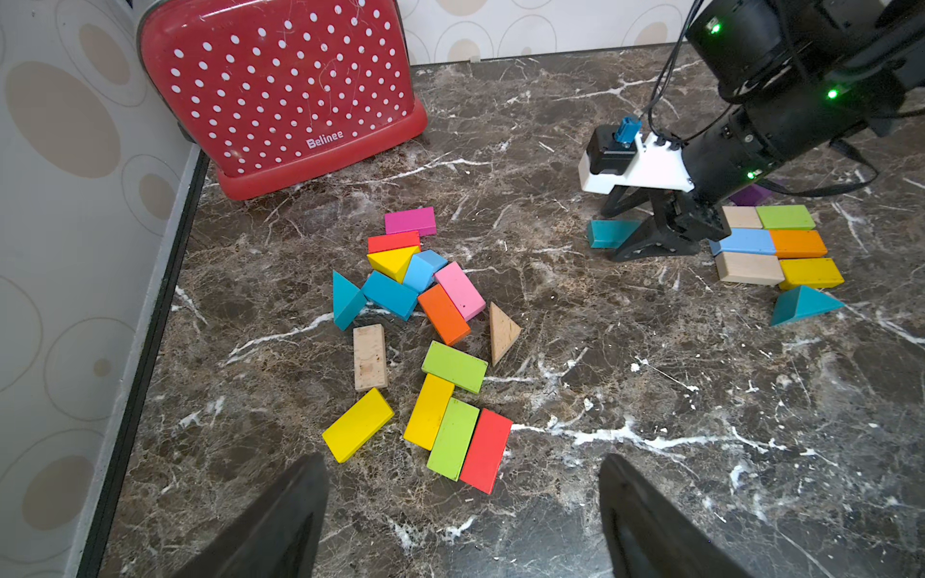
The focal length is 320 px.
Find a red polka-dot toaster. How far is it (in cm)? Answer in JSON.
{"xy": [281, 81], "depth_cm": 32.8}
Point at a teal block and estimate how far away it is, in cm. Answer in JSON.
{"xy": [801, 304], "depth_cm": 32.3}
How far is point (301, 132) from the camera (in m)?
0.375
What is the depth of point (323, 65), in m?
0.333
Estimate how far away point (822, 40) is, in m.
0.199
